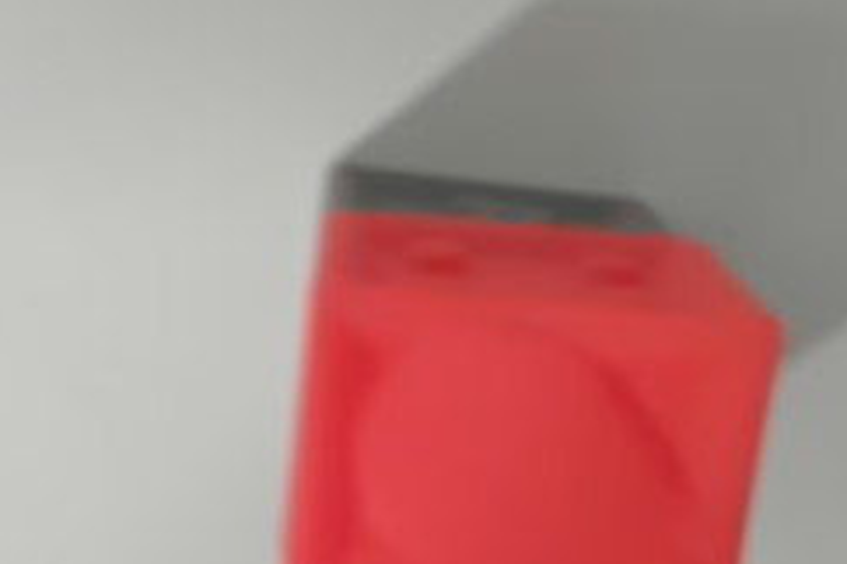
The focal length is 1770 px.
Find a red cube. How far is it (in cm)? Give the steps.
Pixel: (540, 376)
Edge pixels: (304, 435), (749, 484)
Size in pixels = sqrt((749 - 304)**2 + (484 - 435)**2) = 448 px
Physical size ~ 5.2 cm
Depth = focal length * physical size / size in pixels = 1770 * 5.2 / 448 = 20.5 cm
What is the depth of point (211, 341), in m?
0.311
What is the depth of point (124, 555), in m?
0.322
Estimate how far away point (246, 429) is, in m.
0.315
